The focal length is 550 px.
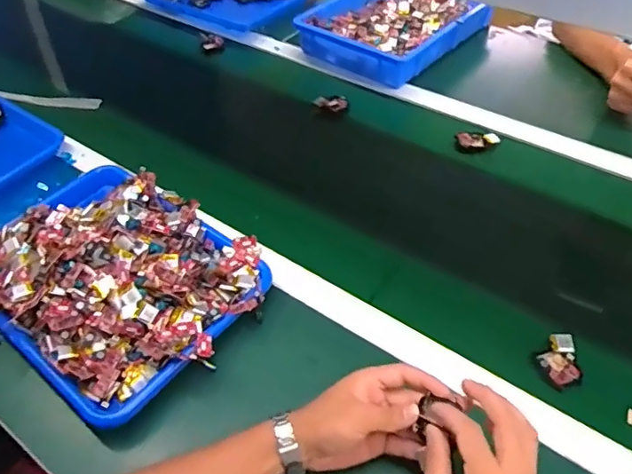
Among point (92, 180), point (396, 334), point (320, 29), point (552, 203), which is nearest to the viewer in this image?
point (396, 334)

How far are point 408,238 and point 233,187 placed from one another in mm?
485

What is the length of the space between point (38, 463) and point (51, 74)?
1.341 metres

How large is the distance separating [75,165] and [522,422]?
0.679 metres

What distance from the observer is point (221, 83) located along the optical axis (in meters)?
1.583

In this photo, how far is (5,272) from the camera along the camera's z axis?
60.3 cm

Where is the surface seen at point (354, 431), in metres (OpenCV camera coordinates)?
(0.032, 0.164, 0.461)

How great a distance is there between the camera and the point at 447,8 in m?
1.064

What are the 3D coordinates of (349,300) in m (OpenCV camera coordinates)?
(0.039, 0.075, 0.646)

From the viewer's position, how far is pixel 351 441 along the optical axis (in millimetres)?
469

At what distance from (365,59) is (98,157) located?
459mm

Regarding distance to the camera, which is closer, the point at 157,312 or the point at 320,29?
the point at 157,312

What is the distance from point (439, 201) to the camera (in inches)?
32.76

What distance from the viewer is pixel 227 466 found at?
1.485ft

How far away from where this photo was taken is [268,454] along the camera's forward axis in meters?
0.462

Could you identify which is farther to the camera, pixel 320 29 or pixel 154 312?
pixel 320 29

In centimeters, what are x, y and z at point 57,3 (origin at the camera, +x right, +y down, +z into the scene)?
(-66.2, -59.6, 136.8)

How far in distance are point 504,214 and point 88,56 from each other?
123.8 centimetres

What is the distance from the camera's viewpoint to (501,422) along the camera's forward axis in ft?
1.380

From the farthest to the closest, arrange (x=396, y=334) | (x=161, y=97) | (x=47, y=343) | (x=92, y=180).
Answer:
(x=161, y=97) → (x=92, y=180) → (x=396, y=334) → (x=47, y=343)

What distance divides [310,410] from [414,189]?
17.69 inches

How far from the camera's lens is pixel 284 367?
23.45 inches

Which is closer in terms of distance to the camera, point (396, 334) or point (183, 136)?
point (396, 334)
